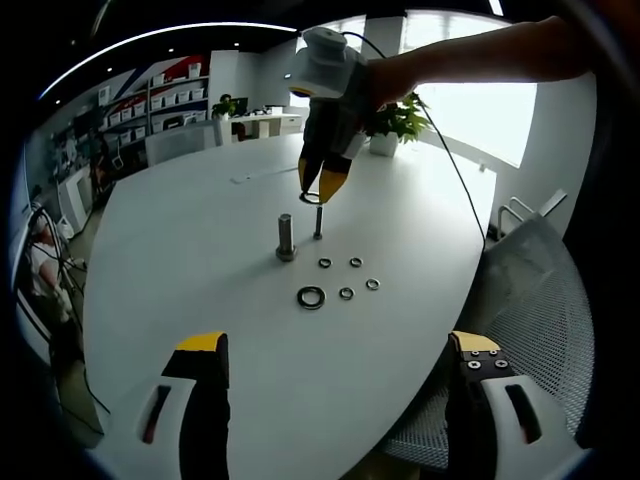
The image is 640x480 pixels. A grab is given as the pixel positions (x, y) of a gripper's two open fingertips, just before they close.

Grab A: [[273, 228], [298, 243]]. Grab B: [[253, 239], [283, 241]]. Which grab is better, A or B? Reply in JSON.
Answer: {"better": "A", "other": "finger_hits_object"}

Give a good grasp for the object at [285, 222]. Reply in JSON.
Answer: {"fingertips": [[269, 234], [302, 237]]}

